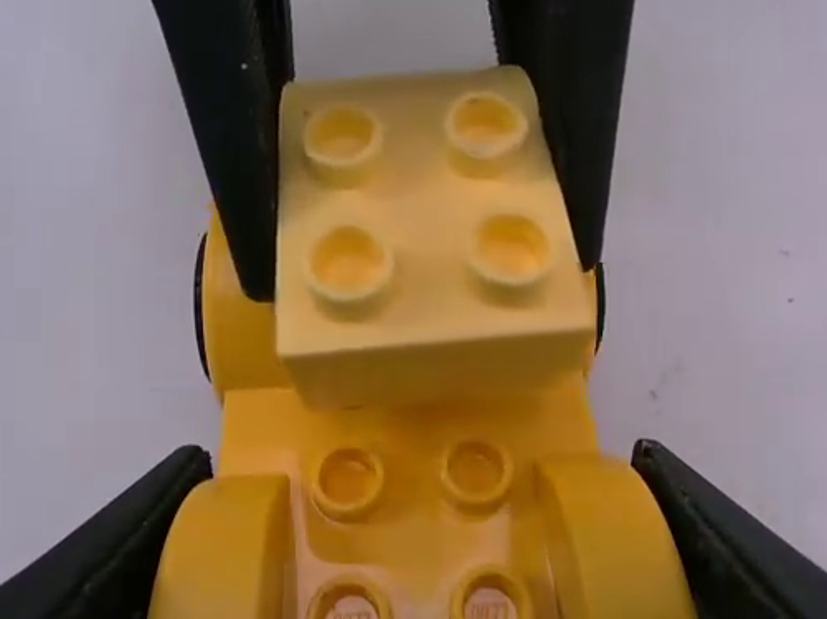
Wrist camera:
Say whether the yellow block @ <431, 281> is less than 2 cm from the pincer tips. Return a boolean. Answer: False
